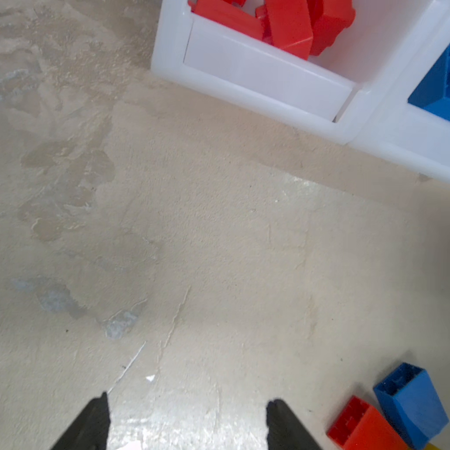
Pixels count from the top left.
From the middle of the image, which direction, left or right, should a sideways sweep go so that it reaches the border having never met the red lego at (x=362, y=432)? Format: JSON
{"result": "left"}

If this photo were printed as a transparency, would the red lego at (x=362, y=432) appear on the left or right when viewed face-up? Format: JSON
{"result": "right"}

